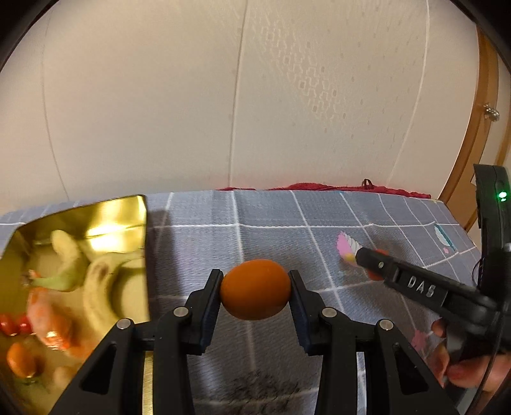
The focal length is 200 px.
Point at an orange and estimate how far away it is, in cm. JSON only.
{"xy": [256, 289], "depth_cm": 9.6}
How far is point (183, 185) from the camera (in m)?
0.350
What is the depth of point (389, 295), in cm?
20.4
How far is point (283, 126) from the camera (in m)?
0.303
